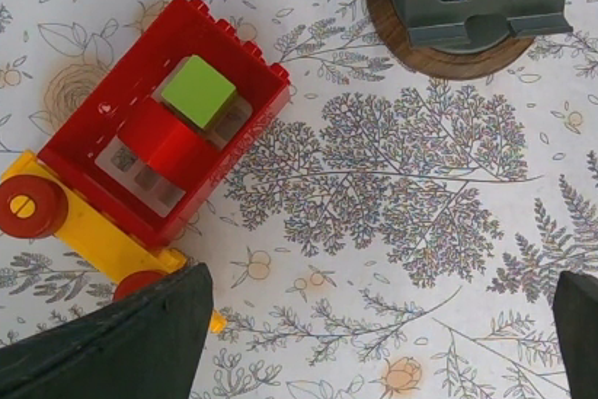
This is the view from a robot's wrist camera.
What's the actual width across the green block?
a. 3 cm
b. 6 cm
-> a. 3 cm
